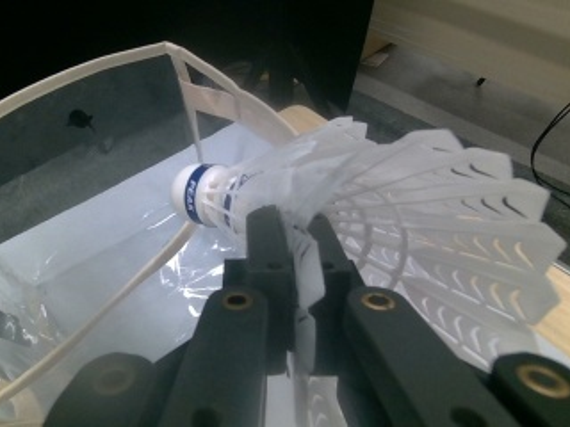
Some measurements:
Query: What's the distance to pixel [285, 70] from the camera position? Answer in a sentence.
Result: From where the picture was taken, pixel [285, 70] is about 162 cm away.
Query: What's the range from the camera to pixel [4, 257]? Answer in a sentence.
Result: The camera sees pixel [4, 257] at a depth of 43 cm.
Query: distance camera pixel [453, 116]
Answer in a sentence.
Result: The camera sees pixel [453, 116] at a depth of 171 cm.
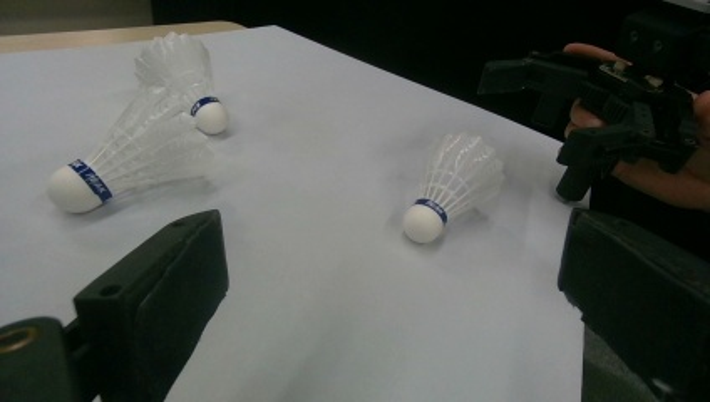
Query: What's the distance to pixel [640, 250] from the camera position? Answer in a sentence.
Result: From where the picture was taken, pixel [640, 250] is about 6 cm away.
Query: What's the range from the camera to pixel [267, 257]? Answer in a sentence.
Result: The camera sees pixel [267, 257] at a depth of 20 cm.
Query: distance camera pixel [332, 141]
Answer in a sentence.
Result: The camera sees pixel [332, 141] at a depth of 32 cm.
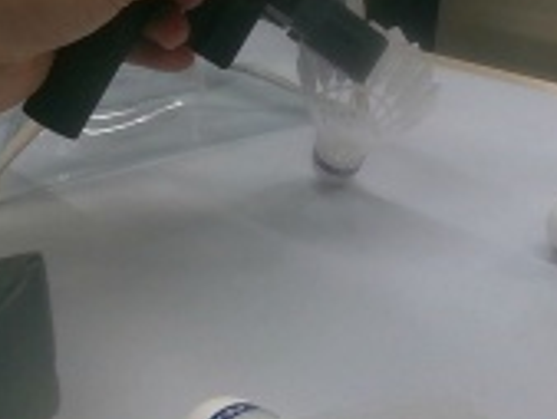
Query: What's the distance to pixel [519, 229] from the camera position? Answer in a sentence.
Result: From where the picture was taken, pixel [519, 229] is about 31 cm away.
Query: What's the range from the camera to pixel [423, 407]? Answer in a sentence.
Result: The camera sees pixel [423, 407] at a depth of 20 cm.
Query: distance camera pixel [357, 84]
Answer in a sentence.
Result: The camera sees pixel [357, 84] at a depth of 32 cm.
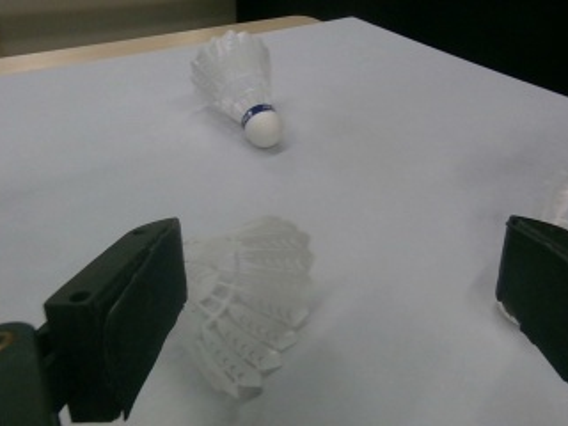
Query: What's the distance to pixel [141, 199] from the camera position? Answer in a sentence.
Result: From where the picture was taken, pixel [141, 199] is about 22 cm away.
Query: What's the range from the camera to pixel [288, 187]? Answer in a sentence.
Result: The camera sees pixel [288, 187] at a depth of 24 cm.
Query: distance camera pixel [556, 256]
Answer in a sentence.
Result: The camera sees pixel [556, 256] at a depth of 7 cm.
